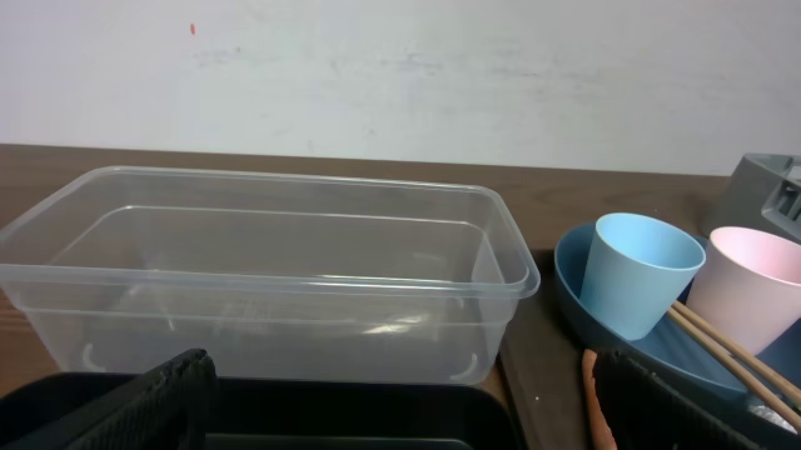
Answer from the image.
**Do I correct left or right to get aligned with the dark blue plate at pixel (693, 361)?**
I'm going with right.

**How far does the TCP still need to travel forward to reach the level of the dark blue plate? Roughly is fine.**
16 cm.

